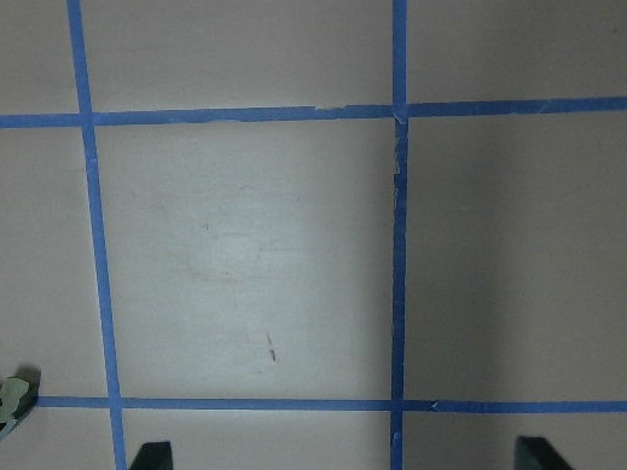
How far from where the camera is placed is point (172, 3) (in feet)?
1.348

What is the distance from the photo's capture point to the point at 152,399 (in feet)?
1.553

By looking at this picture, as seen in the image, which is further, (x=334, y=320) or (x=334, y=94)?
(x=334, y=320)

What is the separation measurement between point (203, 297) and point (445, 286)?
194 millimetres

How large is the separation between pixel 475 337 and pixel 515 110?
0.178 meters

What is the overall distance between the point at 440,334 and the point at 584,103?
0.202 meters

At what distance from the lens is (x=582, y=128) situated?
16.42 inches

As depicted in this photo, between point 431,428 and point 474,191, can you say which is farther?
point 431,428

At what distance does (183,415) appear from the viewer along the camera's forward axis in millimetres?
474

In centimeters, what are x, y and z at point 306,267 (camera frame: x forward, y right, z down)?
(44.6, -0.6, 2.6)

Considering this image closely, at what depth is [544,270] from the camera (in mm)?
439

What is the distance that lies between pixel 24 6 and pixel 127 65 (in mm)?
87

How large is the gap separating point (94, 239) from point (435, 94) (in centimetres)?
28.8

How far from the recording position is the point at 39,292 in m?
0.459

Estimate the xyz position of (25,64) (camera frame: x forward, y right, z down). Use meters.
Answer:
(0.423, -0.219, -0.130)

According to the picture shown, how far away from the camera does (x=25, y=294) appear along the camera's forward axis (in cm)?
45.9

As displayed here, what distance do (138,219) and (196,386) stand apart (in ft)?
0.487

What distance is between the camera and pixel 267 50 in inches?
16.33

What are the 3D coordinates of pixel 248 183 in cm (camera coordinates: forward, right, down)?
(43.4, -5.1, -4.0)

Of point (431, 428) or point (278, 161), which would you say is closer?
point (278, 161)

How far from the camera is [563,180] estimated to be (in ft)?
1.394
